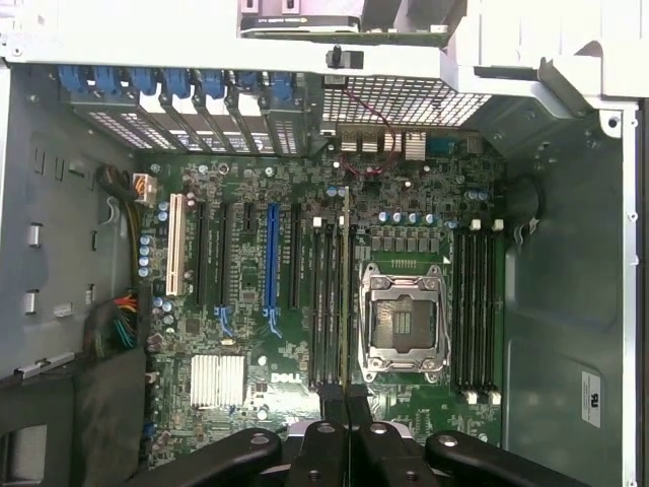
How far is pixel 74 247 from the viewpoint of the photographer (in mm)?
267

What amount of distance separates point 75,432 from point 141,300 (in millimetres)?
115

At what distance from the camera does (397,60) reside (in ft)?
0.680

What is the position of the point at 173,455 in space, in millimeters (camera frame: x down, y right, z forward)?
(179, -130, 343)

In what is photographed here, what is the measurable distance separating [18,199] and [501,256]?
1.167 ft

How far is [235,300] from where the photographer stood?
1.145 ft

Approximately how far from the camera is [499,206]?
0.359 m

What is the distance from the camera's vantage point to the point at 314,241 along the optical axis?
0.352 meters

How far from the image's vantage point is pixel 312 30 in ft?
0.977

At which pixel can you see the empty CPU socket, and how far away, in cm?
(405, 320), 35.0 cm

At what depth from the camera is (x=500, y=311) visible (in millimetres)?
354

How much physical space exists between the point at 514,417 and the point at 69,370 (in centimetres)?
33.6

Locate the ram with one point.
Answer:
[345, 275]

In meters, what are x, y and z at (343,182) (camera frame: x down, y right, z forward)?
(-0.059, 0.017, 0.356)

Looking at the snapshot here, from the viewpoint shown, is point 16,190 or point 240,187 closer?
point 16,190

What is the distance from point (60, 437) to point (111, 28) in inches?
13.65

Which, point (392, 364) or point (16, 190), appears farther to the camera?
point (392, 364)

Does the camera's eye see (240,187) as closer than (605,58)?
No

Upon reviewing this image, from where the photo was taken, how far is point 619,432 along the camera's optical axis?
0.687ft
